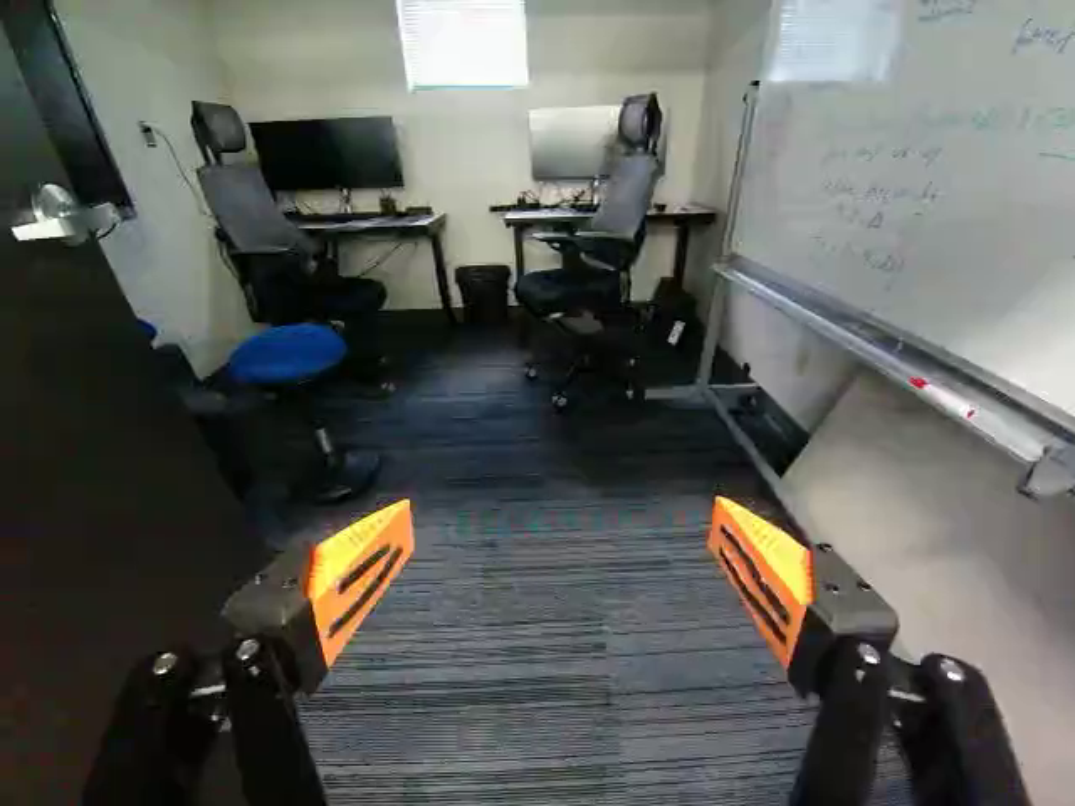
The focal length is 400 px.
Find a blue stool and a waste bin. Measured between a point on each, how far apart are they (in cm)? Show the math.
Blue stool: at (281, 360), depth ≈ 117.7 cm
Waste bin: at (482, 284), depth ≈ 278.4 cm
Gap in the image plane ≈ 83.0 cm
Depth gap = 278.4 - 117.7 = 160.7 cm
Straight-line distance = sqrt(gap in the image plane^2 + depth gap^2) = sqrt(83.0^2 + 160.7^2) = 180.9 cm
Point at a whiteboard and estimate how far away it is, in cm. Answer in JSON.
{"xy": [909, 172], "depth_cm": 77.5}
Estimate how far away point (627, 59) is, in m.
2.34
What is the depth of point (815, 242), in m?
1.06
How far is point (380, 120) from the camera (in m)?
2.28
